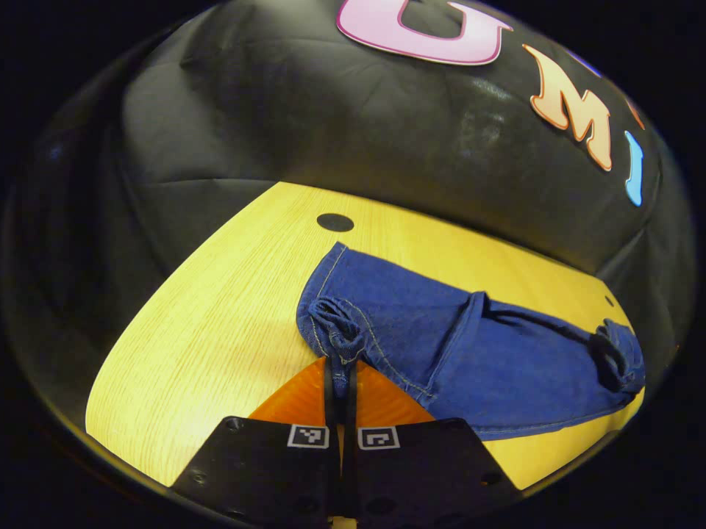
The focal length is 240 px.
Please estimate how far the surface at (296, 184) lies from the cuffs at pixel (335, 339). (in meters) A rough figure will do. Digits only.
0.29
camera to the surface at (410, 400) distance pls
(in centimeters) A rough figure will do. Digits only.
9
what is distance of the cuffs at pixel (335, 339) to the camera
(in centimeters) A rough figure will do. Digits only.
14
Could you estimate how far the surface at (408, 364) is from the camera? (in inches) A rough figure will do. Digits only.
6
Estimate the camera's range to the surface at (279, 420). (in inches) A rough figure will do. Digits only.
3
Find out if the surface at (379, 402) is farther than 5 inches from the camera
No.
